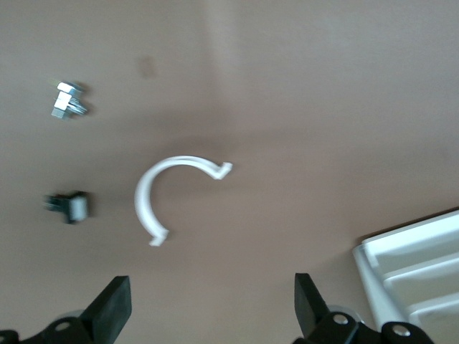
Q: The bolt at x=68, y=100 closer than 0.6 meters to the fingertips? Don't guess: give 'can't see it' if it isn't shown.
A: yes
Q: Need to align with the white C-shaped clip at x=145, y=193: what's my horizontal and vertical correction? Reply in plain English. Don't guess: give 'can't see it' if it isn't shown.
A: Move 0.136 meters left and 0.003 meters up.
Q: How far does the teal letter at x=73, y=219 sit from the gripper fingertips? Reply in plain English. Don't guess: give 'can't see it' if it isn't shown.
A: can't see it
